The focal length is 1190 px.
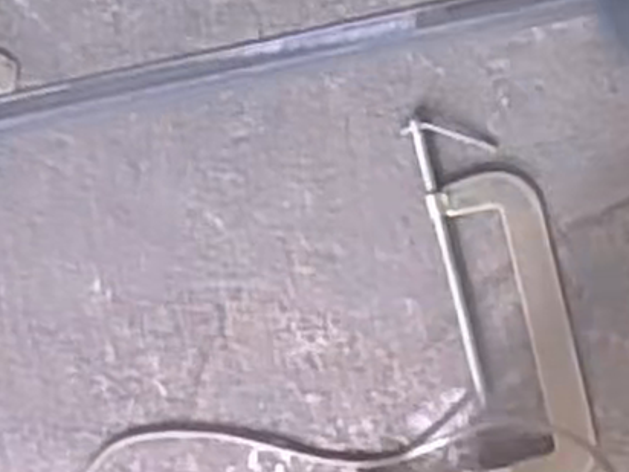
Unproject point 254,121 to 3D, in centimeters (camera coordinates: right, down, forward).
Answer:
(-6.4, -12.2, 127.0)

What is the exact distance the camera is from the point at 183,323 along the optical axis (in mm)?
1278

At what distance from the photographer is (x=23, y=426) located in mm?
1285

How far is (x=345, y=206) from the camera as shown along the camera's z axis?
1.26m

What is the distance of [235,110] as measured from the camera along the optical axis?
127.3 cm

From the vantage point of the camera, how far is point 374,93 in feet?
4.12

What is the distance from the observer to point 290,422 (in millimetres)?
1259

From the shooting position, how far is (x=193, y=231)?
4.190ft

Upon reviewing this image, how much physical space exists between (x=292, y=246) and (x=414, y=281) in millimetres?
133

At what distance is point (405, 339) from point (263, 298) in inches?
6.11

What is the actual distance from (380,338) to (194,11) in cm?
40.5

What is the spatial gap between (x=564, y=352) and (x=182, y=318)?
39.8 cm

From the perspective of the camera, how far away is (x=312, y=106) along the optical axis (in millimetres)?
1265

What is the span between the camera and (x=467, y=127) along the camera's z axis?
1236 mm

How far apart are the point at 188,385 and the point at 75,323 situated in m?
0.14

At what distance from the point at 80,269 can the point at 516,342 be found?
468 millimetres

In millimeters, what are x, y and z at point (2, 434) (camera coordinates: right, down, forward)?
(-337, 214, 1285)

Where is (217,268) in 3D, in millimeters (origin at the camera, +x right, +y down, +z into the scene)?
(-104, 34, 1273)
